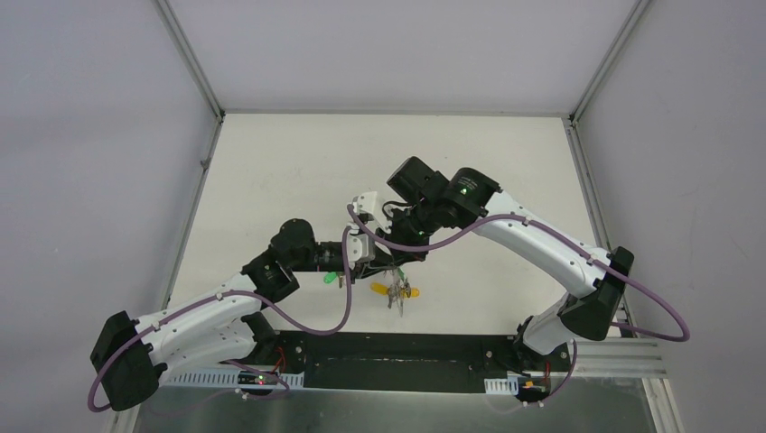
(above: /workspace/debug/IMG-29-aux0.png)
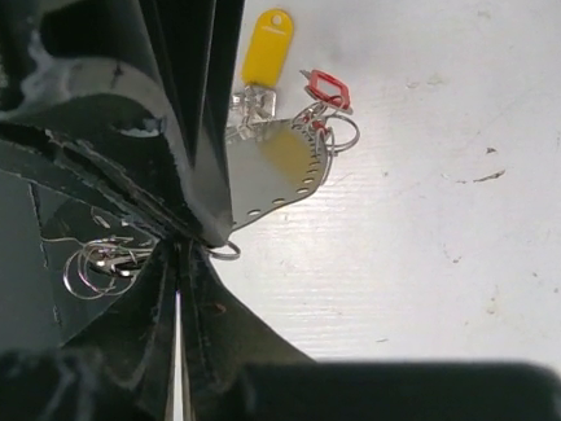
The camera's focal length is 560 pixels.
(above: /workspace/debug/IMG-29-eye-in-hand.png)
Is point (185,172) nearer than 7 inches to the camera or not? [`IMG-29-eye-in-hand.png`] Yes.
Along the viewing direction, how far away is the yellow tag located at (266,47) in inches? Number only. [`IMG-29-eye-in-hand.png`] 12.9
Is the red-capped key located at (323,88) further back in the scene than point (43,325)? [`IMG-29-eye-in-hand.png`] No.
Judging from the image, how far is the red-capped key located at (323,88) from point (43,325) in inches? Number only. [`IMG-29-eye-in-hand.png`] 10.3
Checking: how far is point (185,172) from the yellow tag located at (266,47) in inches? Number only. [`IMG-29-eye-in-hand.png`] 9.2
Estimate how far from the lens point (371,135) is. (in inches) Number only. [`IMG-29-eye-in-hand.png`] 13.7
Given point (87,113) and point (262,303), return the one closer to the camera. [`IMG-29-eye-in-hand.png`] point (87,113)
